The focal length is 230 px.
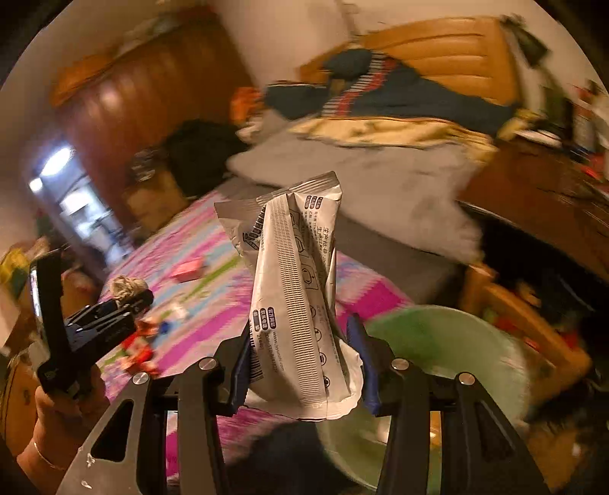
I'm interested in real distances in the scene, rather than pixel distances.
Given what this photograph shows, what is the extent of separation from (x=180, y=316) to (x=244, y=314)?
0.210 m

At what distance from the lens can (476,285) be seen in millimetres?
288

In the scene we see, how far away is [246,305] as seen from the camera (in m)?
0.507

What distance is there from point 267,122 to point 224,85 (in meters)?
1.099

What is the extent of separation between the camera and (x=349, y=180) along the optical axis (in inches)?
22.31

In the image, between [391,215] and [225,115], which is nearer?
[391,215]

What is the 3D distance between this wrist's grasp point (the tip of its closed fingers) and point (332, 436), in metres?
0.186

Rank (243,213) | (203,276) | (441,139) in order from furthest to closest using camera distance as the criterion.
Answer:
(203,276) > (441,139) > (243,213)

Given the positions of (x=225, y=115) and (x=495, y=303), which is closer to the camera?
(x=495, y=303)

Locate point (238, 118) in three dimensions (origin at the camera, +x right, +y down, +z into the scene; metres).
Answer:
(-0.585, -1.239, 1.730)

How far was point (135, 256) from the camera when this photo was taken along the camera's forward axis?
1200 millimetres

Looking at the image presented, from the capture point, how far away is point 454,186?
0.364 metres

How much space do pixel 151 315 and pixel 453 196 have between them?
34.54 inches

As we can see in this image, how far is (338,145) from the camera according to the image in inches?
31.01

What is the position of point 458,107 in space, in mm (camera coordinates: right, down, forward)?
(460, -455, 477)

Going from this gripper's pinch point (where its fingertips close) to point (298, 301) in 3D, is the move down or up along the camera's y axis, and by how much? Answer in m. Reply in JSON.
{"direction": "up", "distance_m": 0.019}

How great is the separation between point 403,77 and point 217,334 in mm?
1102

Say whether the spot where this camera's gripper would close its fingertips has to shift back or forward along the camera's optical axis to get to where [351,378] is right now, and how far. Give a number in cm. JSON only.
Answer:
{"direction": "back", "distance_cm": 4.5}

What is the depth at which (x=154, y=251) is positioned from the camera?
1083 mm

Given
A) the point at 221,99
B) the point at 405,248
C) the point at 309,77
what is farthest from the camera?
the point at 221,99

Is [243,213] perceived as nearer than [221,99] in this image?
Yes

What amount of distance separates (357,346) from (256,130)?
172.2cm

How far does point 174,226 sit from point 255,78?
1.848 metres

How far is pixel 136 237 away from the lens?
1.654 m

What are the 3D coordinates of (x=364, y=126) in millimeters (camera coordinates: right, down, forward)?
(205, -455, 692)

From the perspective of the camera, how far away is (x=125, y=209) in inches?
69.27

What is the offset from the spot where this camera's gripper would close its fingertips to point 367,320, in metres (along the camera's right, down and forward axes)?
(0.101, 0.064, 0.236)
